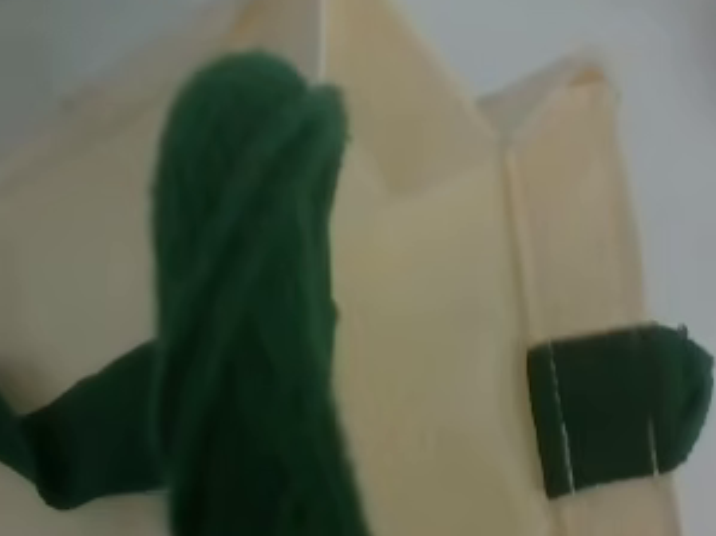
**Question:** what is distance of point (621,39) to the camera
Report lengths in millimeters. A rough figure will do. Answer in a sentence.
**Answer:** It's about 578 millimeters away.

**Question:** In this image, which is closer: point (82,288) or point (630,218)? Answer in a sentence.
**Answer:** Point (82,288) sits closer.

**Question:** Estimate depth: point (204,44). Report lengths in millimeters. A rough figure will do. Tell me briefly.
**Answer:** Approximately 537 millimeters.

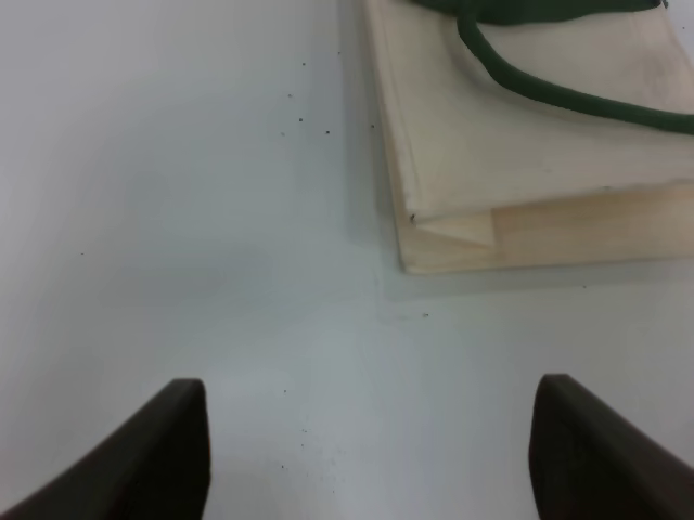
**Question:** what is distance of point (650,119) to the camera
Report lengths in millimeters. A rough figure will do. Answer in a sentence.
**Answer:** It's about 400 millimeters away.

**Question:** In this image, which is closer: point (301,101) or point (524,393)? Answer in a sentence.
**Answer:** Point (524,393) sits closer.

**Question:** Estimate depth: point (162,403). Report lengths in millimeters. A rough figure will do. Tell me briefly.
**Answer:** Approximately 108 millimeters.

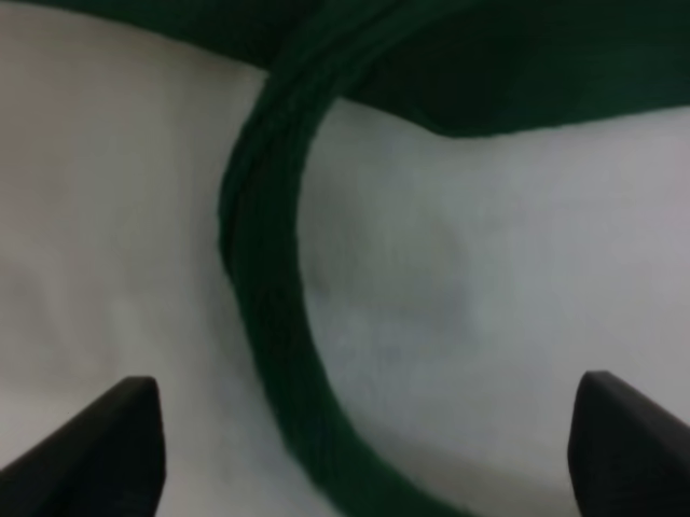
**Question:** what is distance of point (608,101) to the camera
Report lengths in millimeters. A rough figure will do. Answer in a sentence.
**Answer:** It's about 148 millimeters away.

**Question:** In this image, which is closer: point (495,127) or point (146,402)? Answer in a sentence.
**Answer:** Point (146,402) sits closer.

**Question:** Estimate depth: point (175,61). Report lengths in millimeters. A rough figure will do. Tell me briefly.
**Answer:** Approximately 138 millimeters.

